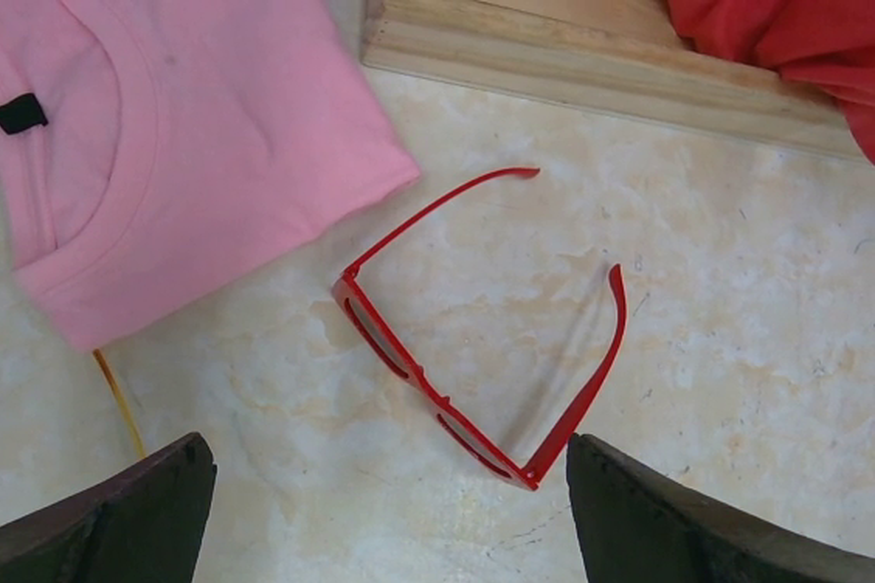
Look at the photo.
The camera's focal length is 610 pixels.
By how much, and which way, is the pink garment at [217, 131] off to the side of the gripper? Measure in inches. Left 3.3in.
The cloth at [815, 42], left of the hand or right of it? Right.
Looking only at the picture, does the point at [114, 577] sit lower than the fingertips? Yes.
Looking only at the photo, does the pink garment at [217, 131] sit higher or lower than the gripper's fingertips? Higher.
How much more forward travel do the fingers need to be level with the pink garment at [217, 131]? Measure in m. 0.194m.
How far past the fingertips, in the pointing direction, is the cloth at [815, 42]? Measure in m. 0.264m.
